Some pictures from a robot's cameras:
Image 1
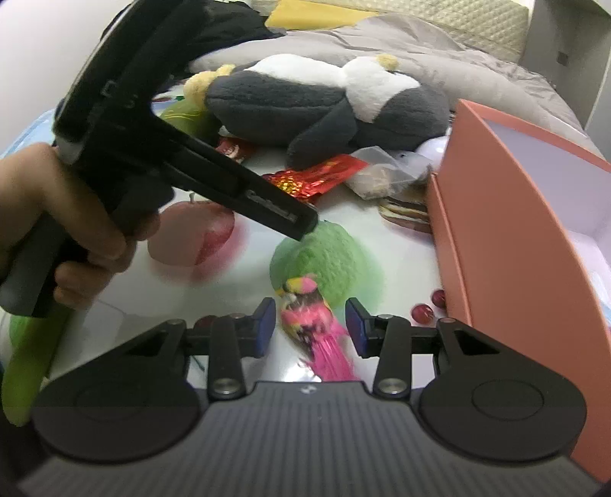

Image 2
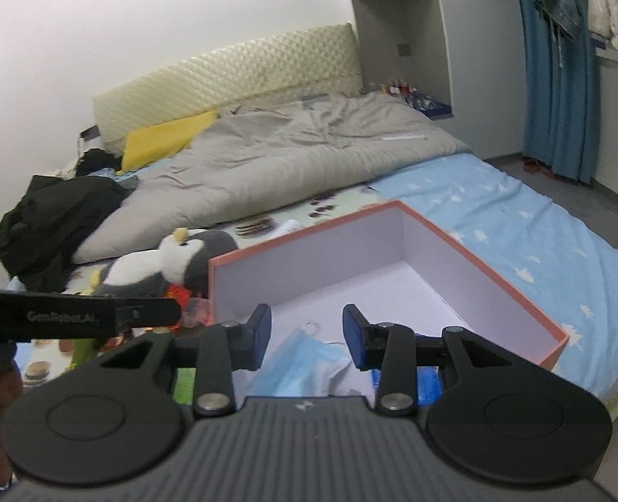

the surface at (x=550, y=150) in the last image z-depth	163.3 cm.
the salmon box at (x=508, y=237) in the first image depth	12.9 cm.
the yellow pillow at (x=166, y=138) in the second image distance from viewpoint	162.5 cm.
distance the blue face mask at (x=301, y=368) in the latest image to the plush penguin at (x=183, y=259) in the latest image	28.1 cm.
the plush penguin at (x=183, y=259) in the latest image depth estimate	49.1 cm.
